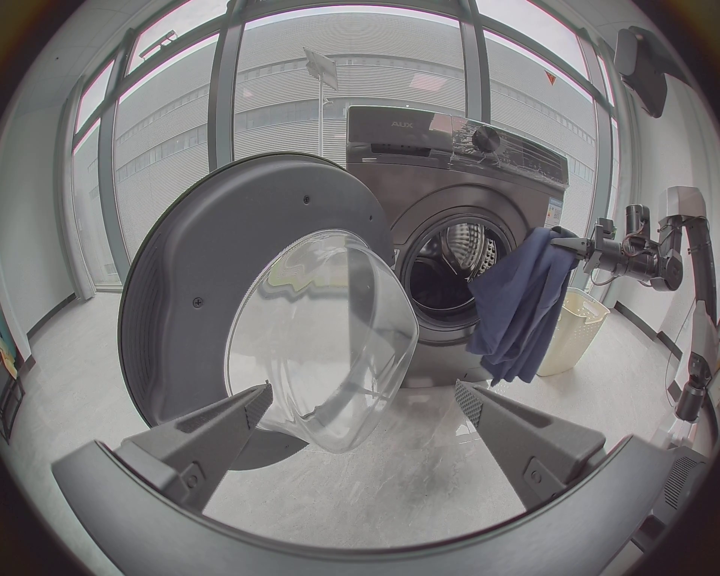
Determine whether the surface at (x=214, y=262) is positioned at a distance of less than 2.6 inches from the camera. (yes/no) No
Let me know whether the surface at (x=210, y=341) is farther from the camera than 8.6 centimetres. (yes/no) Yes
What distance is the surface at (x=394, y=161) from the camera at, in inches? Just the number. 13.6
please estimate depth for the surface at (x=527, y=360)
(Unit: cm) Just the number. 38.3
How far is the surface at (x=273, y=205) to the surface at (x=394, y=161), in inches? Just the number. 12.0
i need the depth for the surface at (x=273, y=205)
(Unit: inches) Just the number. 5.8
